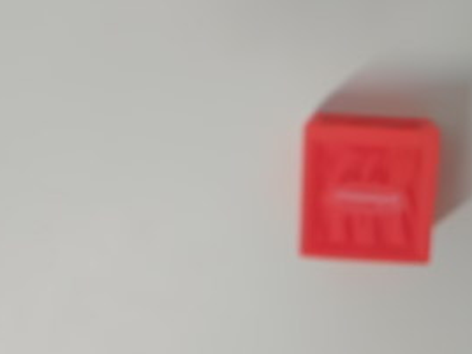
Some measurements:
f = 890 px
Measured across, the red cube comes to 5 cm.
